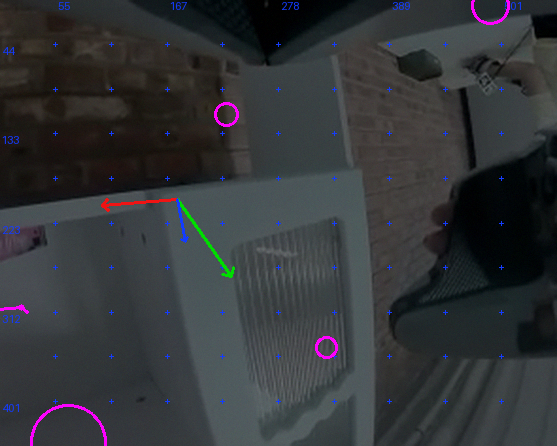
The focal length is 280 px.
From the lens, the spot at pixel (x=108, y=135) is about 45.9 centimetres away.
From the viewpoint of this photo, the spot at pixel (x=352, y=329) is 40.9 centimetres away.
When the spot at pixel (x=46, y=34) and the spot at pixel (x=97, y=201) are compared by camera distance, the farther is the spot at pixel (x=46, y=34).
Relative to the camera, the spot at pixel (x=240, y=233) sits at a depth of 27.3 centimetres.
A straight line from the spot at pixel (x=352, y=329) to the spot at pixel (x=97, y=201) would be 37.1 centimetres long.
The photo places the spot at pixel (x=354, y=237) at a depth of 40.1 centimetres.
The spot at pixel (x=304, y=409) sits 35.0 centimetres from the camera.
